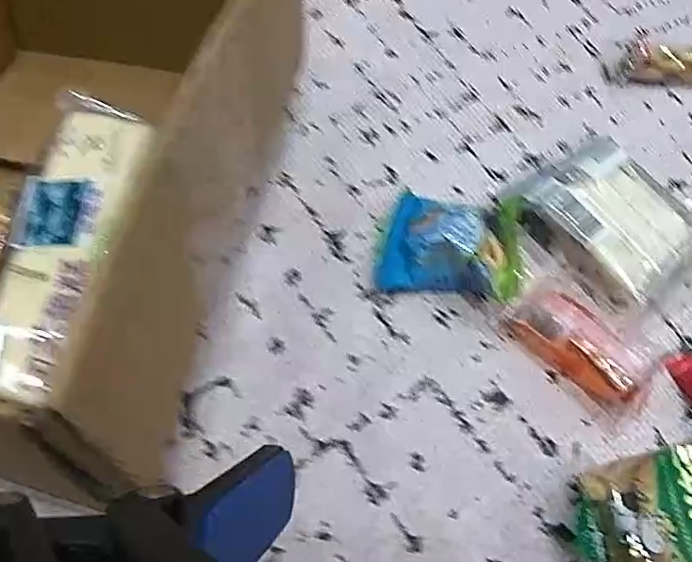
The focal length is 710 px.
camera distance: point (388, 392) less than point (7, 536)?
a) Yes b) No
b
Of point (547, 454) and point (71, 46), which one is farther from the camera?
a) point (71, 46) b) point (547, 454)
a
Let me check the distance from point (462, 231) to point (388, 392).
a) 11.9 cm b) 6.1 cm
b
Any idea how far point (7, 536) is from point (547, 454)?
a) 12.2 cm b) 17.9 cm
b
From the camera, how far is point (40, 458)?
a) 27.3 cm b) 15.4 cm
b
Is point (462, 231) less than 10 cm from the camera?
a) No b) Yes
a
